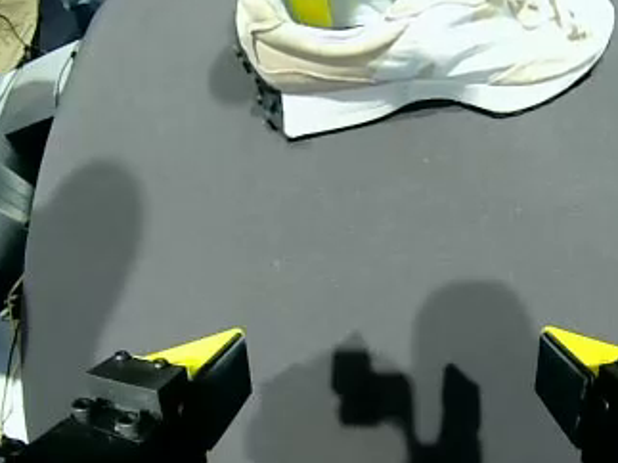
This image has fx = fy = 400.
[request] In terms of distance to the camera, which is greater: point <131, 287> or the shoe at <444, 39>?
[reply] point <131, 287>
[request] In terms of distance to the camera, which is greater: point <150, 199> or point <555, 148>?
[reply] point <150, 199>
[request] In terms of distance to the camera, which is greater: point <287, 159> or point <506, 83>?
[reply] point <287, 159>
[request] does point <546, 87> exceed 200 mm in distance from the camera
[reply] yep
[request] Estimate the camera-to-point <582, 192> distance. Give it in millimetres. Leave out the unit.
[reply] 231
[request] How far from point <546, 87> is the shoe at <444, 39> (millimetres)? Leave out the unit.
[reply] 97
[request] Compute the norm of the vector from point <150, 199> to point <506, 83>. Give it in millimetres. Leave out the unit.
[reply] 275
